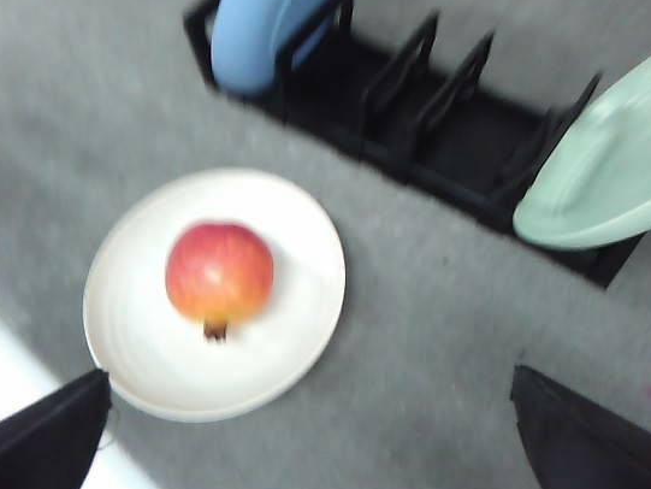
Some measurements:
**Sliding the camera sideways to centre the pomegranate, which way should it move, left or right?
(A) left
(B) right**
A

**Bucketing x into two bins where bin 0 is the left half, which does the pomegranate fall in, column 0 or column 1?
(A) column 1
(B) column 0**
B

